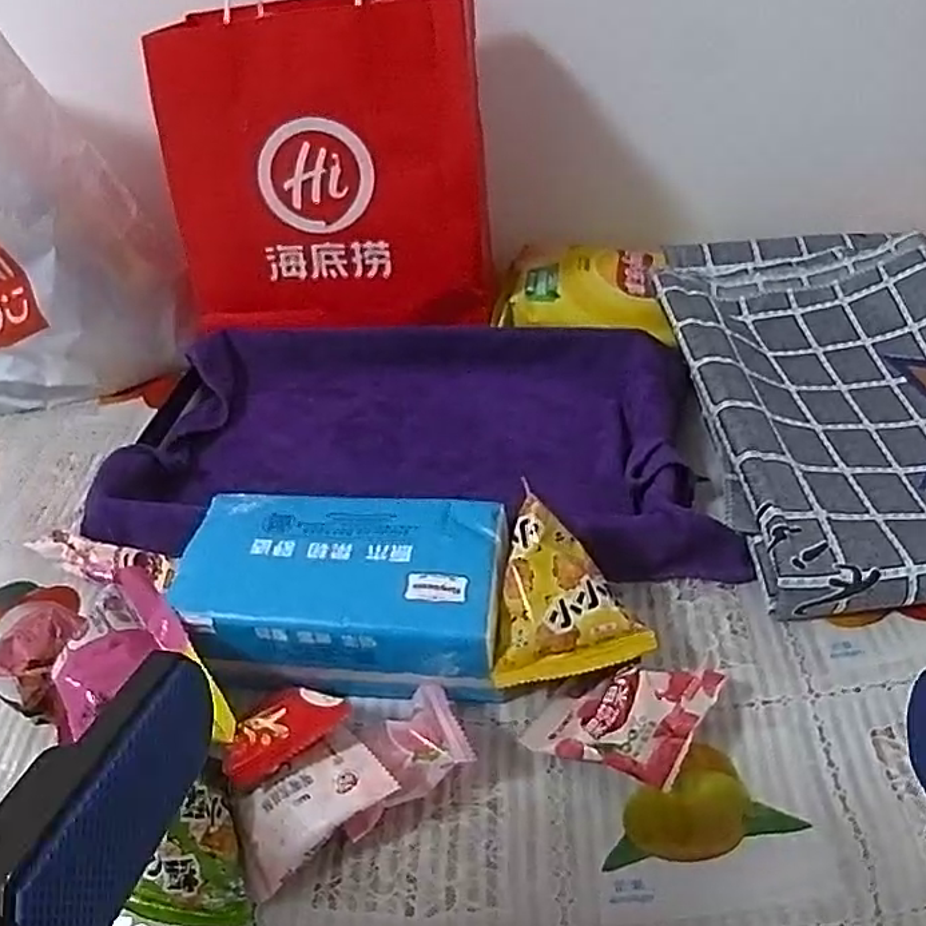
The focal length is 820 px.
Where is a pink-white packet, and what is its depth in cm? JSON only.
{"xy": [421, 748], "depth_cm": 31.2}
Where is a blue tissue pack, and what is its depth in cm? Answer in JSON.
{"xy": [361, 597], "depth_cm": 34.3}
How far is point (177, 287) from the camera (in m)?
0.602
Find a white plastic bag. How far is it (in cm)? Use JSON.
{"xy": [6, 241], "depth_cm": 47.9}
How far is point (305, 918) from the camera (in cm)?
26.6
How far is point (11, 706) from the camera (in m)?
0.307
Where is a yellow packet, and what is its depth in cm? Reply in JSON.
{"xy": [561, 622], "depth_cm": 34.4}
